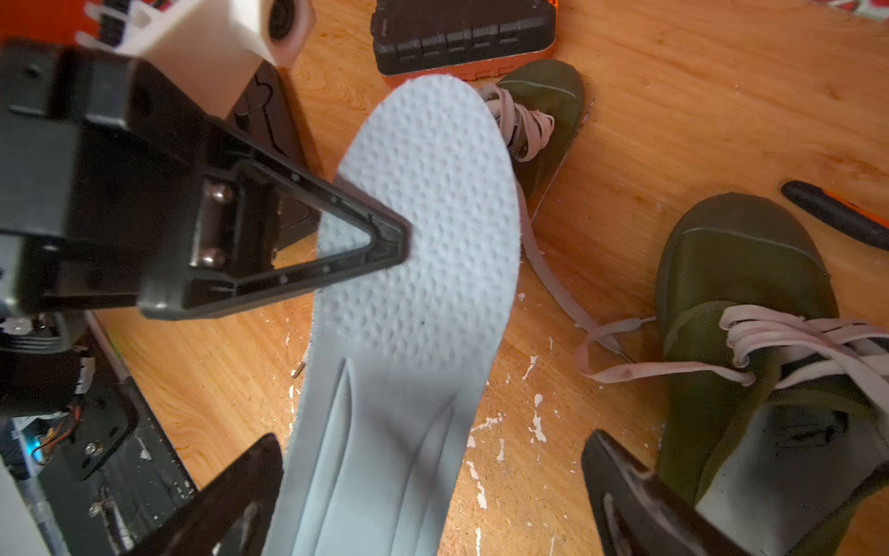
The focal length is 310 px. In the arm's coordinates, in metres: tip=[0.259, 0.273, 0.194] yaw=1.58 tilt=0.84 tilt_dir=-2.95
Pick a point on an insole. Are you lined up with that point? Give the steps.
Insole: at (422, 251)
Where the gripper would land if lowered vertically: (452, 437)
Offset right in the image ≈ -0.009 m
Offset up in the image ≈ 0.067 m
Image right, in the arm's axes = (cos(yaw), sin(yaw)) = (cos(1.58), sin(1.58)) = (-0.009, 1.000)
Image up, in the arm's axes = (-sin(yaw), cos(yaw)) = (-1.000, -0.009)
Move = offset right · image right + offset up · image up = -0.009 · (-0.009, 1.000) + 0.067 · (-1.000, -0.009) = (-0.067, -0.010) m
Target = tip + move = (0.259, 0.273) + (-0.067, -0.010) = (0.192, 0.263) m
Length of the move = √((-0.067)² + (-0.010)²) = 0.068 m
Lined up (within 0.02 m)? 0.068 ≥ 0.02, so no
